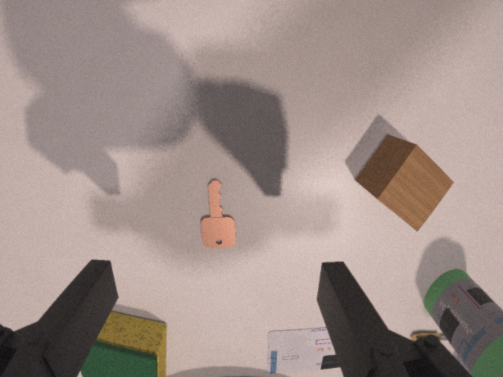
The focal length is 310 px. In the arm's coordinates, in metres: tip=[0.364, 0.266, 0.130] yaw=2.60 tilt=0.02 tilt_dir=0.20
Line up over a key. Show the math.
Key: pixel (217, 221)
Going straight down, the gripper lands at: (224, 215)
Offset right in the picture ≈ -0.005 m
Offset up in the picture ≈ -0.003 m
Picture right, in the arm's axes = (cos(yaw), sin(yaw)) = (cos(2.60), sin(2.60)) = (-0.857, 0.516)
Picture up, in the arm's axes = (-sin(yaw), cos(yaw)) = (-0.516, -0.857)
Move = offset right × picture right + offset up × picture up = -0.005 × (-0.857, 0.516) + (-0.003) × (-0.516, -0.857) = (0.006, 0.000) m
New position = tip + move = (0.364, 0.266) + (0.006, 0.000) = (0.370, 0.266) m
Length of the move = √(0.006² + 0.000²) = 0.006 m
Lined up already (within 0.02 m)? 0.006 < 0.02, so yes
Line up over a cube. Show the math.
Cube: pixel (405, 180)
Going straight down, the gripper lands at: (224, 215)
Offset right in the picture ≈ 0.096 m
Offset up in the picture ≈ 0.034 m
Picture right, in the arm's axes = (cos(yaw), sin(yaw)) = (cos(2.60), sin(2.60)) = (-0.857, 0.516)
Picture up, in the arm's axes = (-sin(yaw), cos(yaw)) = (-0.516, -0.857)
Move = offset right × picture right + offset up × picture up = 0.096 × (-0.857, 0.516) + 0.034 × (-0.516, -0.857) = (-0.100, 0.020) m
New position = tip + move = (0.364, 0.266) + (-0.100, 0.020) = (0.264, 0.286) m
Length of the move = √((-0.100)² + 0.020²) = 0.102 m
Lined up already (within 0.02 m)? 0.102 ≥ 0.02, so no
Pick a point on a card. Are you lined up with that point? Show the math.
Card: pixel (300, 351)
Going straight down, the gripper lands at: (224, 215)
Offset right in the picture ≈ 0.059 m
Offset up in the picture ≈ -0.121 m
Picture right, in the arm's axes = (cos(yaw), sin(yaw)) = (cos(2.60), sin(2.60)) = (-0.857, 0.516)
Picture up, in the arm's axes = (-sin(yaw), cos(yaw)) = (-0.516, -0.857)
Move = offset right × picture right + offset up × picture up = 0.059 × (-0.857, 0.516) + (-0.121) × (-0.516, -0.857) = (0.012, 0.134) m
New position = tip + move = (0.364, 0.266) + (0.012, 0.134) = (0.376, 0.400) m
Length of the move = √(0.012² + 0.134²) = 0.135 m
Lined up (within 0.02 m)? 0.135 ≥ 0.02, so no
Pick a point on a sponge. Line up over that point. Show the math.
Sponge: pixel (127, 357)
Going straight down, the gripper lands at: (224, 215)
Offset right in the picture ≈ -0.068 m
Offset up in the picture ≈ -0.091 m
Picture right, in the arm's axes = (cos(yaw), sin(yaw)) = (cos(2.60), sin(2.60)) = (-0.857, 0.516)
Picture up, in the arm's axes = (-sin(yaw), cos(yaw)) = (-0.516, -0.857)
Move = offset right × picture right + offset up × picture up = -0.068 × (-0.857, 0.516) + (-0.091) × (-0.516, -0.857) = (0.105, 0.043) m
New position = tip + move = (0.364, 0.266) + (0.105, 0.043) = (0.469, 0.309) m
Length of the move = √(0.105² + 0.043²) = 0.113 m
Lined up already (within 0.02 m)? 0.113 ≥ 0.02, so no
